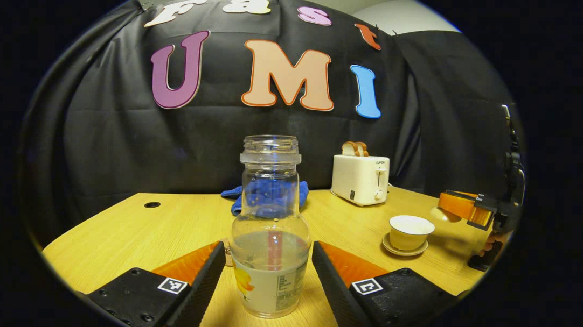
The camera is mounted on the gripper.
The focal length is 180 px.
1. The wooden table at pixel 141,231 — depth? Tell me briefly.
About 8.8 inches from the camera.
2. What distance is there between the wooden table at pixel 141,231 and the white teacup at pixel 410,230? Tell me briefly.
Around 19.4 inches, point to point.
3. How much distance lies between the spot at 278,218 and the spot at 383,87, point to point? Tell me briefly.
34.0 inches or so.
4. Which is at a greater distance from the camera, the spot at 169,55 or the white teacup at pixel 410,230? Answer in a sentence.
It would be the spot at 169,55.
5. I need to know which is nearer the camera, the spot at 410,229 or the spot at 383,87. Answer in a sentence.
It looks like the spot at 410,229 is nearer.
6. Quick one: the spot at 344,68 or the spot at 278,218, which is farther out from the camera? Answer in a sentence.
The spot at 344,68 is farther.
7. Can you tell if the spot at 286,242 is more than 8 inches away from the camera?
No
